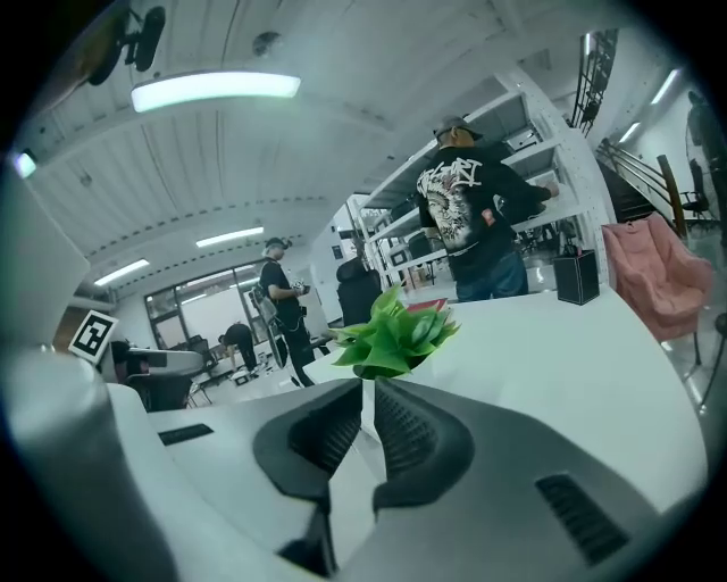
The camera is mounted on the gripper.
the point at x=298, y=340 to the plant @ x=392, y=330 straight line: 65 inches
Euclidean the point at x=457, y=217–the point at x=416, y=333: 30 inches
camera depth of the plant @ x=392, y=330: 8 inches
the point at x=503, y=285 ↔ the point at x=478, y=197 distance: 17 inches
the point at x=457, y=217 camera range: 29 inches
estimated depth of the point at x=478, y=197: 25 inches
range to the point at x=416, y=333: 8 inches
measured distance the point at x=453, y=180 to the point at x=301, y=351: 72 inches
